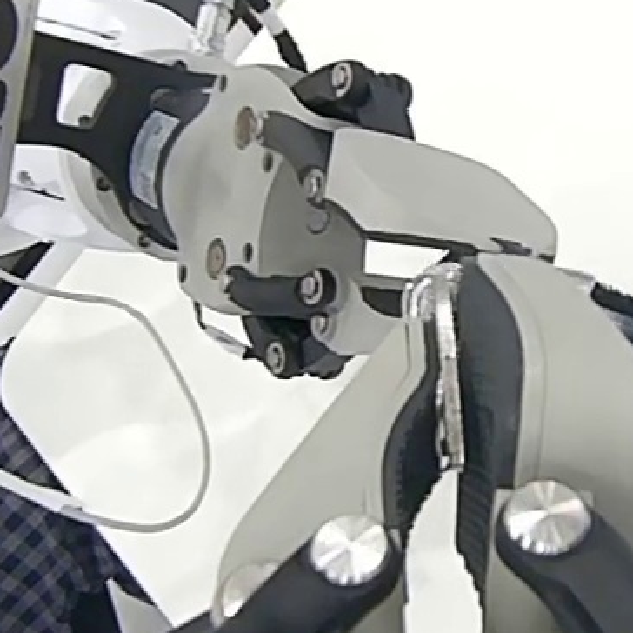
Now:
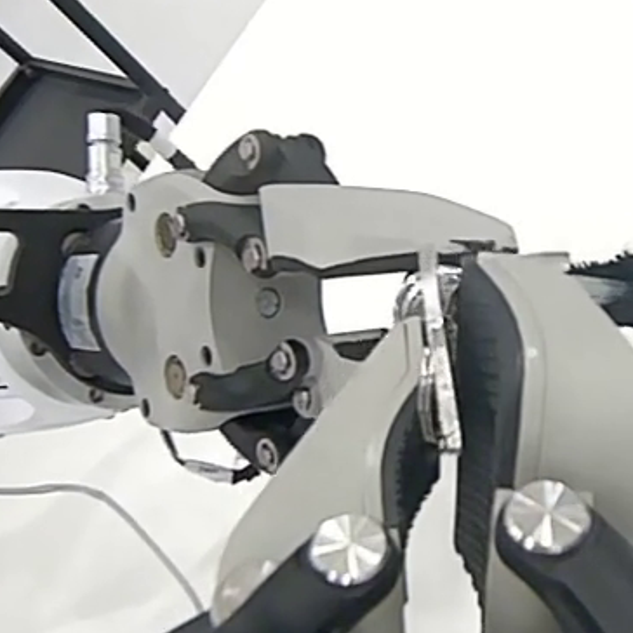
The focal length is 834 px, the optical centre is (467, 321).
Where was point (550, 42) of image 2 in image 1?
out of view
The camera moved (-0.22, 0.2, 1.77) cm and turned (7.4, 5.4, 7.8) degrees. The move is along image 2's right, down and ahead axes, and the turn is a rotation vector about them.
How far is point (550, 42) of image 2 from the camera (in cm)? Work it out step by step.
In image 1: out of view, so can't triangulate
Depth ≈ 57.6 cm
